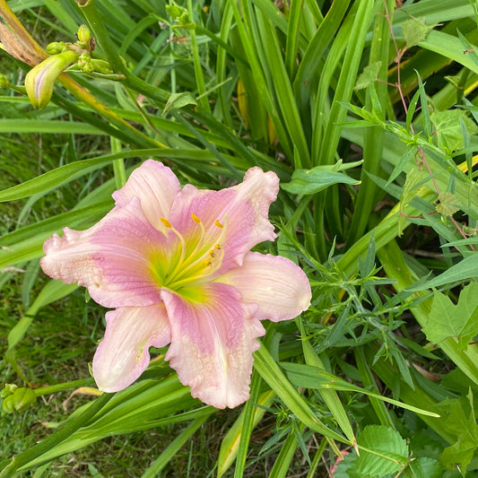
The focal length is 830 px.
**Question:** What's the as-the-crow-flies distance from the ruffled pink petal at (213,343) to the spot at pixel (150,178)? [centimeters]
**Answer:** Around 10.6 centimeters.

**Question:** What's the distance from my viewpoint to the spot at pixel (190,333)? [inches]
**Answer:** Maybe 18.2 inches.

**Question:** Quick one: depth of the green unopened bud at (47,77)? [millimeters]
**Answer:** Roughly 393 millimeters from the viewpoint.

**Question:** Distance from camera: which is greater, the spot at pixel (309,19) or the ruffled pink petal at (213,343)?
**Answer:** It would be the spot at pixel (309,19).

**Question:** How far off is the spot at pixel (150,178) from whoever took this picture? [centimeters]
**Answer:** I'd say 49.0 centimeters.

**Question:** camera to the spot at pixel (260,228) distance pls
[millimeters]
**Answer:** 486 millimeters, roughly.

